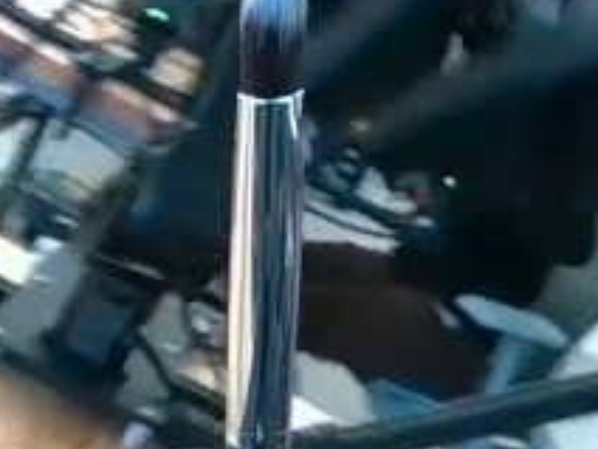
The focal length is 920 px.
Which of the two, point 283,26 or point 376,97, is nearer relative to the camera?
point 283,26

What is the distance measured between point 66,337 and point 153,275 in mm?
68

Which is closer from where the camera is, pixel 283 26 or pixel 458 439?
pixel 283 26

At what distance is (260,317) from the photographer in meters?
0.091

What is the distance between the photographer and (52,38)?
157.1 cm

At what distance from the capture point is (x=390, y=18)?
0.214m

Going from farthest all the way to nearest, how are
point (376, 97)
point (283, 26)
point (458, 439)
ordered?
point (458, 439), point (376, 97), point (283, 26)

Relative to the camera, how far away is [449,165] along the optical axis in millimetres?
199

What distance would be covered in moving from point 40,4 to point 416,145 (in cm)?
162.9

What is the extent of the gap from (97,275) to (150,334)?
59 mm

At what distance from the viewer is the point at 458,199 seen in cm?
21.0

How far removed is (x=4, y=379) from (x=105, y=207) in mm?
124

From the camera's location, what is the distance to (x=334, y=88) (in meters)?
0.205

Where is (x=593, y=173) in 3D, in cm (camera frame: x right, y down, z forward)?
(6.6, -1.1, 22.2)

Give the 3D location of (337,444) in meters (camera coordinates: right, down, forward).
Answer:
(0.024, 0.140, 0.577)

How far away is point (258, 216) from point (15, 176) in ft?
8.522

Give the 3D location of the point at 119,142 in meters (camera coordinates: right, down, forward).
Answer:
(-0.299, -0.134, 1.517)

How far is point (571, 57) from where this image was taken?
0.672ft

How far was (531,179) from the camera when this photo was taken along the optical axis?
0.217 meters

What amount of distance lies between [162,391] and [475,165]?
413 millimetres

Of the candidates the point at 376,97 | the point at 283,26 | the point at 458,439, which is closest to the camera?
the point at 283,26

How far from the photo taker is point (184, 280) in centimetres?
57.2
